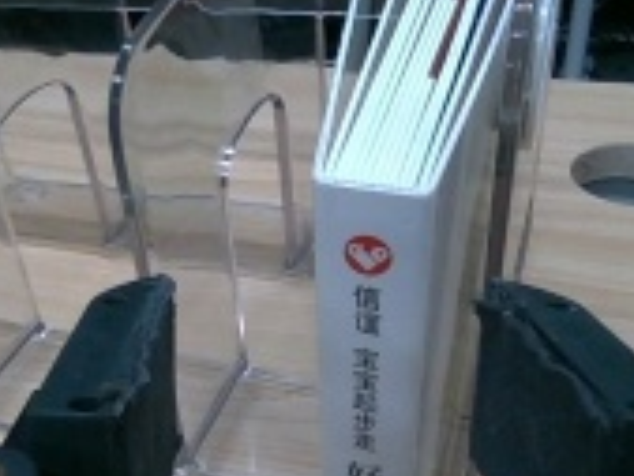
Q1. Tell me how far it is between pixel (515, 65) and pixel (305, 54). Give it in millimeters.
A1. 155 mm

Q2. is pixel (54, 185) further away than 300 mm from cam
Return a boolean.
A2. true

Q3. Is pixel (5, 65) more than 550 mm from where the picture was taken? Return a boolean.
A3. false

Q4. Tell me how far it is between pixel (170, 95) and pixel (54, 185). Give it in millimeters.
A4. 201 mm

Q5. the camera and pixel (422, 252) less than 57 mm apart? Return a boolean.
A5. false

